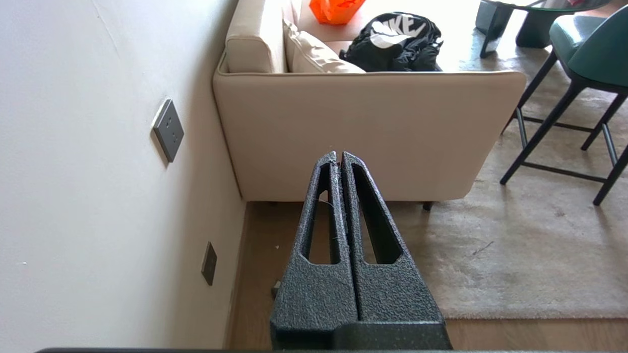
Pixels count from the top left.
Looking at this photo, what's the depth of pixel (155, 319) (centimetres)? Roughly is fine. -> 54cm
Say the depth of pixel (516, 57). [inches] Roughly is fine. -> 89in
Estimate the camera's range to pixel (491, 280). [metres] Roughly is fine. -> 1.17m
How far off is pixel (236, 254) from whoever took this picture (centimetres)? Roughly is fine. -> 114cm
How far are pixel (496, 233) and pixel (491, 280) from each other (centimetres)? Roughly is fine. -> 21cm
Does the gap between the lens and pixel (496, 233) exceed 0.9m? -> yes
